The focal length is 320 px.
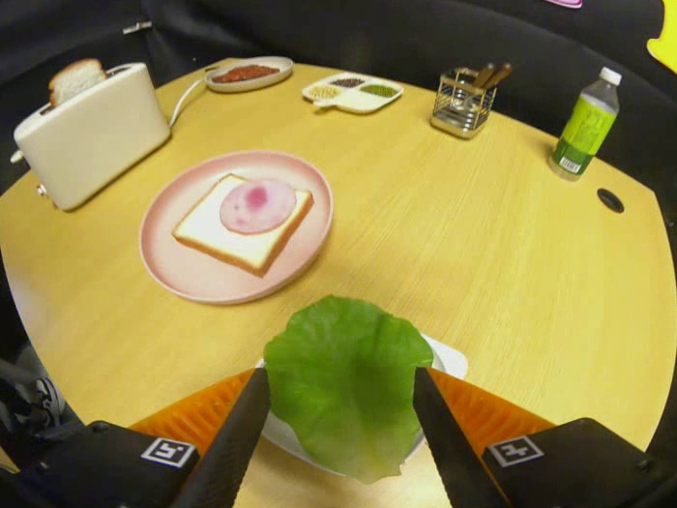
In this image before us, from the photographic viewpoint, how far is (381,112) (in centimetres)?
47.4

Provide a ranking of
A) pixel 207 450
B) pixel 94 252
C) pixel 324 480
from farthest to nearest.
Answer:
1. pixel 94 252
2. pixel 324 480
3. pixel 207 450

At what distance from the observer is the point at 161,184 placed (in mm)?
376

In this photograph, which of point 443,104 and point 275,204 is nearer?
point 275,204

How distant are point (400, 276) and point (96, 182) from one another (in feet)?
1.430

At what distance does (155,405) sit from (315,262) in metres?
0.215

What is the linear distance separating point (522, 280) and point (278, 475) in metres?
0.298

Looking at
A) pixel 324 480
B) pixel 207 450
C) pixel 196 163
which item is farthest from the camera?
pixel 196 163

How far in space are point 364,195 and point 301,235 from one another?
3.82 inches

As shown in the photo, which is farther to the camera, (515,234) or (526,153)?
(526,153)

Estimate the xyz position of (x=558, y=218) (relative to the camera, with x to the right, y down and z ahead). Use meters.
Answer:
(0.275, -0.050, 0.326)

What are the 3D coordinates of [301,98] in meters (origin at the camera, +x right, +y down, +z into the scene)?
(-0.071, -0.330, 0.519)

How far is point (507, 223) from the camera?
0.321 m

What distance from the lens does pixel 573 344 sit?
0.228 m

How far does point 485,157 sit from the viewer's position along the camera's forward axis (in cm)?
39.8

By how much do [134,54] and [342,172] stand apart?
1047 millimetres

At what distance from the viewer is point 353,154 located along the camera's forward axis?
1.308 feet

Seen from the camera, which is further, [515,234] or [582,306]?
[515,234]

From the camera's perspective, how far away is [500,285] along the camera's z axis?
0.897 ft

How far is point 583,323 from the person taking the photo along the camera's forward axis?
0.241 m

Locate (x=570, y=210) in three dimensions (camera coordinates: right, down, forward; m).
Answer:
(0.306, -0.065, 0.335)

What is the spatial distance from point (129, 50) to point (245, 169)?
974mm

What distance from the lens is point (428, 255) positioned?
297mm
